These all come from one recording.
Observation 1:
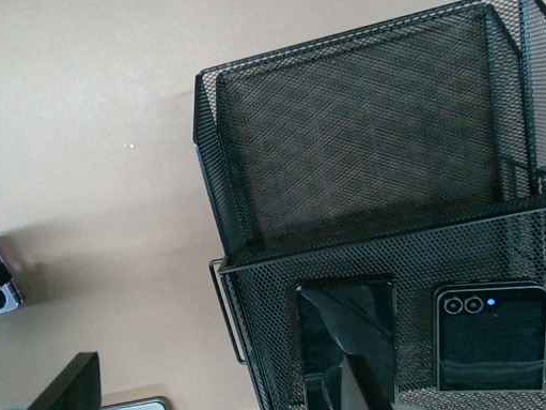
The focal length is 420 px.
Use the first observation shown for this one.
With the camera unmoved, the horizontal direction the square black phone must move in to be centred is left.
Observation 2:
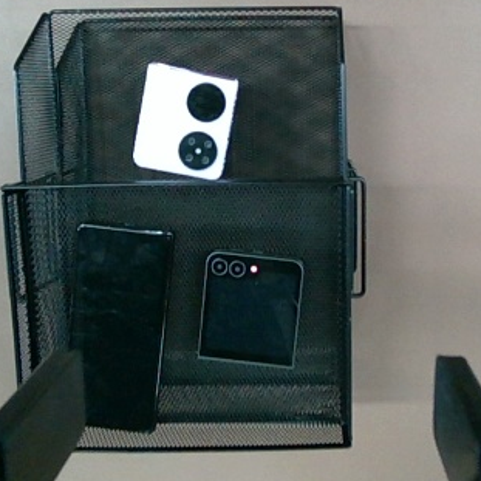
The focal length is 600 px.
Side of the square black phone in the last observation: left.
